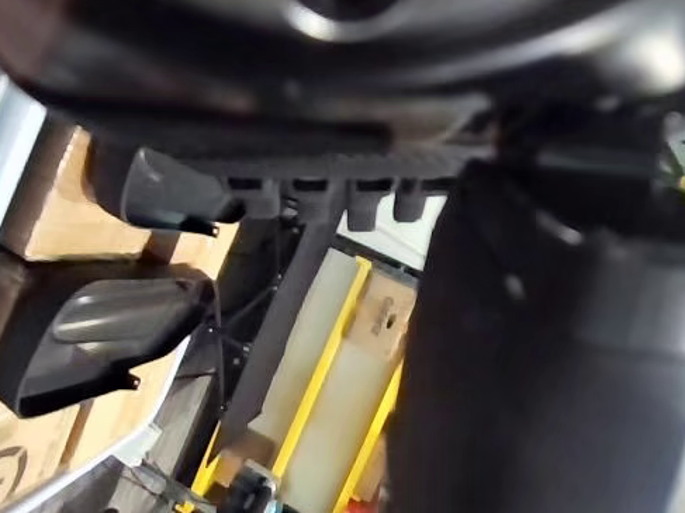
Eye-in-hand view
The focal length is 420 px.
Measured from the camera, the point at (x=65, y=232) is 14.6 inches away.
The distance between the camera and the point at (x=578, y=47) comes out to 1.8 inches.
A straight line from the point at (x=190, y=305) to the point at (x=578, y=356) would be 23.4 inches long.
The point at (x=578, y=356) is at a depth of 1.8 inches.
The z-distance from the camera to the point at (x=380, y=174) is 3.2 inches.
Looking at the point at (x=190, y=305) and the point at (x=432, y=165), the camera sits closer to the point at (x=432, y=165).
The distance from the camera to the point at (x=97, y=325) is 17.0 inches.
